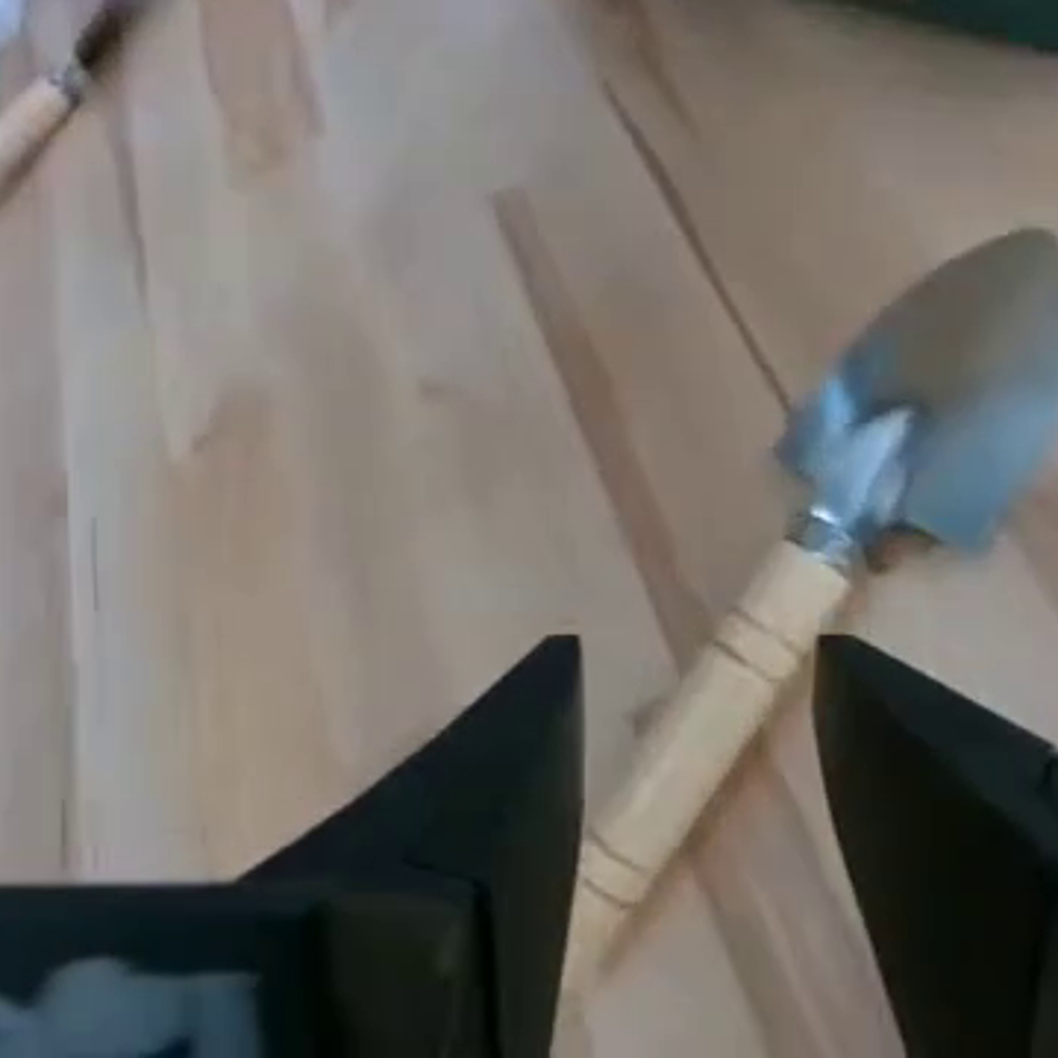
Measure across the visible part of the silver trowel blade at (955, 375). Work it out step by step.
Real size ~ 4.1 cm
Edges: (877, 321), (1054, 443)
Size in the image = sqrt((1054 - 877)**2 + (443 - 321)**2) = 215 px
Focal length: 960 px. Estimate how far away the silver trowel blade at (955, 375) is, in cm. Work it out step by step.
Distance = focal length * real size / size in the image = 960 * 4.1 / 215 = 18.3 cm
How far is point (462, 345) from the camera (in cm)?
25.4
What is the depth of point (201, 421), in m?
0.296
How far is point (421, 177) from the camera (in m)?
0.287
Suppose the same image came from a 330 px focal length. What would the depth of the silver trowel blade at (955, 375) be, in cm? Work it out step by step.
Distance = focal length * real size / size in the image = 330 * 4.1 / 215 = 6.3 cm
